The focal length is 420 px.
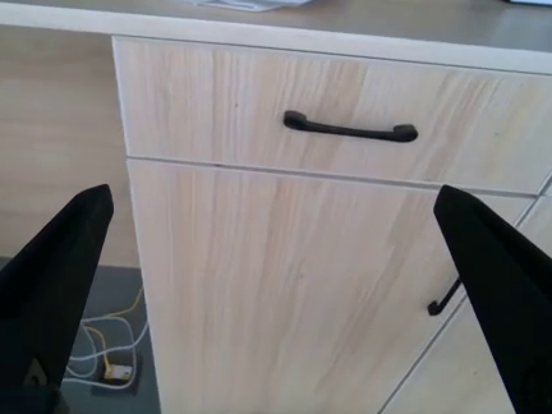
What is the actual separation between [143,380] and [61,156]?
0.60m

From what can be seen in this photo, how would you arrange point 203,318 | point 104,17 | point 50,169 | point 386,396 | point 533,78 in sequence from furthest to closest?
1. point 50,169
2. point 386,396
3. point 203,318
4. point 533,78
5. point 104,17

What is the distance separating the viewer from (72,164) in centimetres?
98.6

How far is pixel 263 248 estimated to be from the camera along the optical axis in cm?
54.2

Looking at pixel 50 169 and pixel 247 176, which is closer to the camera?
pixel 247 176

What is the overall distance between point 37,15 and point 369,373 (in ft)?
2.36

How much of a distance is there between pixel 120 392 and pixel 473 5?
1064mm

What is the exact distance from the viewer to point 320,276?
1.913 feet

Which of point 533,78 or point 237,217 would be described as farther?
point 237,217

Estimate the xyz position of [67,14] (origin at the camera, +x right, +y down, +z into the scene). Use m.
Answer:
(-0.177, -0.163, 0.339)

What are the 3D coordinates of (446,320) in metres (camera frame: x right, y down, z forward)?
(0.260, 0.175, 0.650)

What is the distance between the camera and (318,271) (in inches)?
22.61

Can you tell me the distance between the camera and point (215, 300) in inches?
24.57

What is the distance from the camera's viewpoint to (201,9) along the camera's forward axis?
0.36m

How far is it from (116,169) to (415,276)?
2.434 ft

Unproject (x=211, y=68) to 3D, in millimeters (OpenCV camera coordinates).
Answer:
(-59, -125, 374)

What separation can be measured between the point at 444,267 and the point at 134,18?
1.555ft

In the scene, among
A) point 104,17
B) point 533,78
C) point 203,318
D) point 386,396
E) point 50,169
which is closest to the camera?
point 104,17

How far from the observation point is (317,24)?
36.0 cm

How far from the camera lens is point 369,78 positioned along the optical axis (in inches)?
15.03

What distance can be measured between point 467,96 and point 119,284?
1064 millimetres

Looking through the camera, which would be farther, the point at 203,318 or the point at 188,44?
the point at 203,318

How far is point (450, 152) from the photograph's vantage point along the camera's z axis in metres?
0.44
